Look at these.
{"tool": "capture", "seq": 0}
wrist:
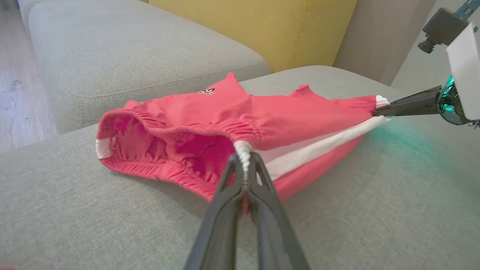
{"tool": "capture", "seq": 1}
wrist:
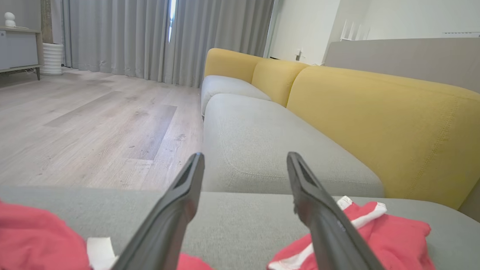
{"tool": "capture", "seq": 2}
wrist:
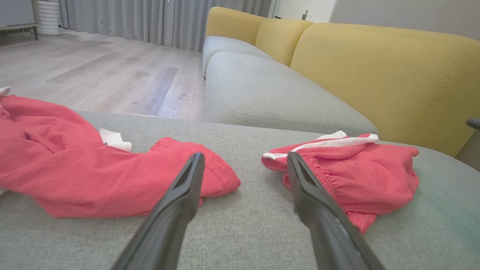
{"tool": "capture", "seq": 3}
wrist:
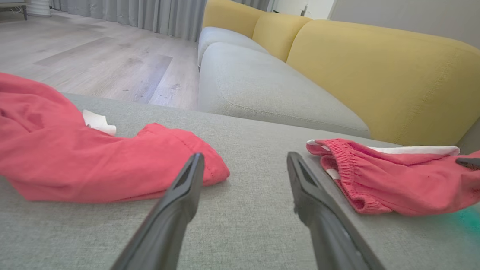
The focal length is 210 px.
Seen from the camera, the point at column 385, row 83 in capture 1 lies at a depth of 0.831 metres.
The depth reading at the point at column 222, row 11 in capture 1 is 3.151 metres.
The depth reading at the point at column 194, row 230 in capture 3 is 0.168 metres.
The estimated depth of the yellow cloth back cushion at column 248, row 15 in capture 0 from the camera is 0.729 metres.
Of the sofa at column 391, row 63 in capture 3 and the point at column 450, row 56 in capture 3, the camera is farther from the sofa at column 391, row 63 in capture 3.
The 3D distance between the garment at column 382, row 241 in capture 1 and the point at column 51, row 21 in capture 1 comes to 3.421 metres.
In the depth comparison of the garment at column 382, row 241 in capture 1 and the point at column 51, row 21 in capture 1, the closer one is the garment at column 382, row 241 in capture 1.
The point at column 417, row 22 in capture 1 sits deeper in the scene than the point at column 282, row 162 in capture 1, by 0.653 metres.
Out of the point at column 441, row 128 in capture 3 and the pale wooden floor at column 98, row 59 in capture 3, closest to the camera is the point at column 441, row 128 in capture 3.
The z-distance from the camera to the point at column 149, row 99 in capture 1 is 2.267 metres.
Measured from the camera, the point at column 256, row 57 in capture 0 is 0.648 metres away.
